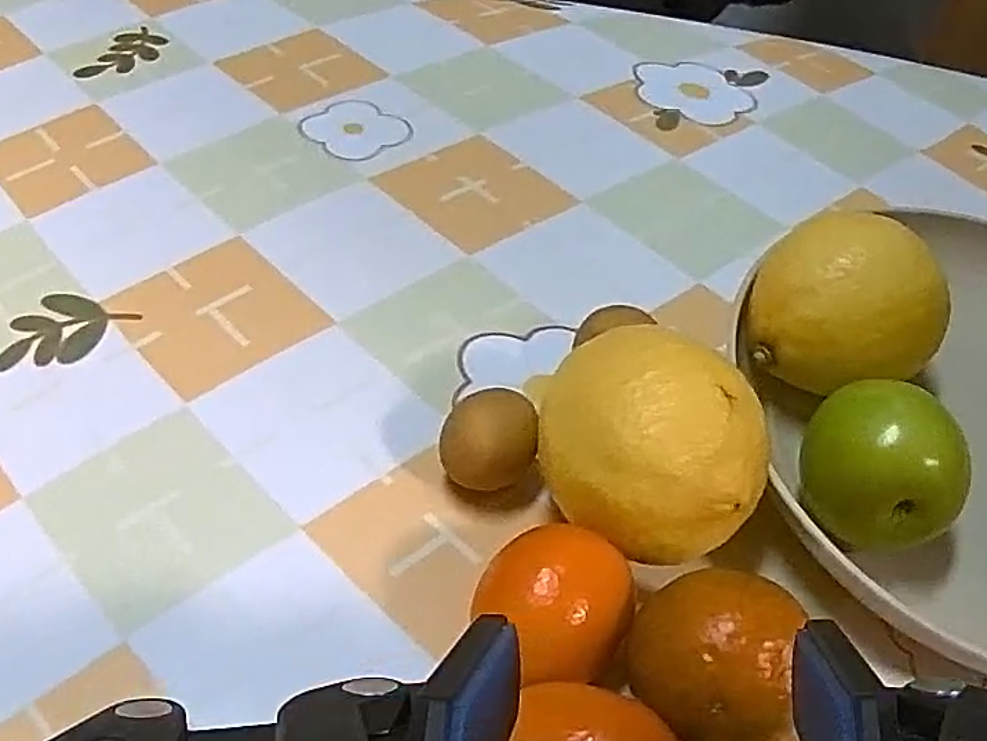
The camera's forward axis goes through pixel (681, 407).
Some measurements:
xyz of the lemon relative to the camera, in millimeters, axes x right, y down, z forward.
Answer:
(57, -28, 290)
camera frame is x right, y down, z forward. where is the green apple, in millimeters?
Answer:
(60, 16, 259)
